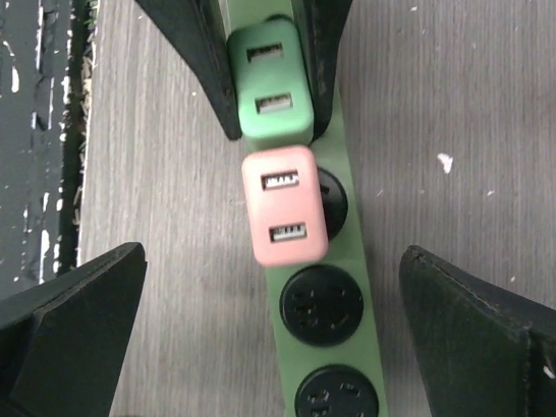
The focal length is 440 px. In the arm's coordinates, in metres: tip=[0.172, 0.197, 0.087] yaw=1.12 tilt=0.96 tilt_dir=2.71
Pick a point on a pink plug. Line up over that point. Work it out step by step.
Pink plug: pixel (280, 170)
Going straight down, the gripper lands at: (267, 254)
Error right in the picture: about 0.004 m
Error up in the picture: about 0.029 m
Picture right, in the arm's axes = (cos(yaw), sin(yaw)) = (cos(1.12), sin(1.12)) = (0.436, 0.900)
Picture up, in the arm's axes = (-sin(yaw), cos(yaw)) = (-0.900, 0.436)
Move = error right * picture right + error up * picture up = 0.004 * (0.436, 0.900) + 0.029 * (-0.900, 0.436) = (-0.024, 0.016) m
New position = tip + move = (0.172, 0.197) + (-0.024, 0.016) = (0.148, 0.213) m
Distance to move = sqrt((-0.024)^2 + 0.016^2) = 0.029 m
Lined up already (within 0.02 m)? 0.029 >= 0.02, so no
